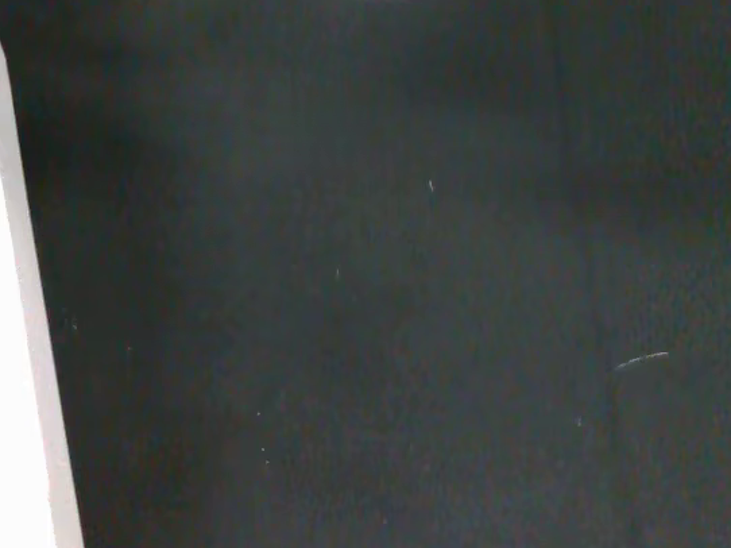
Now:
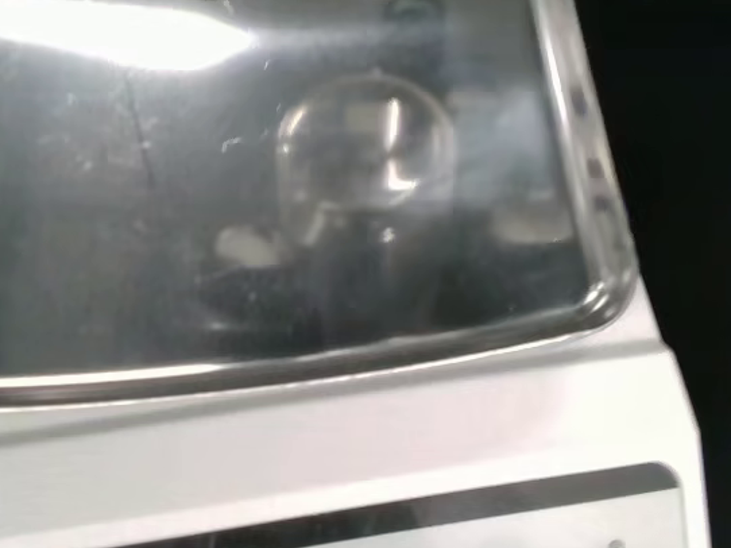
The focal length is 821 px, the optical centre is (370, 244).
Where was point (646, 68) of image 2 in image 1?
[164, 174]
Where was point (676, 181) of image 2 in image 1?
[184, 288]
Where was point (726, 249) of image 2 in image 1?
[228, 353]
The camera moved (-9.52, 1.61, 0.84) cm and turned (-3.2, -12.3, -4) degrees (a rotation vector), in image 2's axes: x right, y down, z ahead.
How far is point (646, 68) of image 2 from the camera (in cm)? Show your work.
In image 1: (164, 174)
Lens distortion: small
Without the rotation = (164, 174) rotated by (3.2, 12.3, 4) degrees = (350, 122)
Shift in x = 350 - 646 = -296 px
Pixels from centre = 350 - 370 = -20 px
Depth = (focal length * move right - pixels from centre * move ahead) / shift = (821 * (-9.52) - (-20) * 0.84) / (-296) = (-7815.92 - (-16.8)) / (-296) = -7799.12 / (-296) = 26.3 cm
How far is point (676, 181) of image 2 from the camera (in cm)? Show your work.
In image 1: (184, 288)
Lens distortion: small
Without the rotation = (184, 288) rotated by (3.2, 12.3, 4) degrees = (362, 235)
Shift in x = 362 - 676 = -314 px
Pixels from centre = 362 - 370 = -8 px
Depth = (focal length * move right - pixels from centre * move ahead) / shift = (821 * (-9.52) - (-8) * 0.84) / (-314) = (-7815.92 - (-6.72)) / (-314) = -7809.2 / (-314) = 24.9 cm
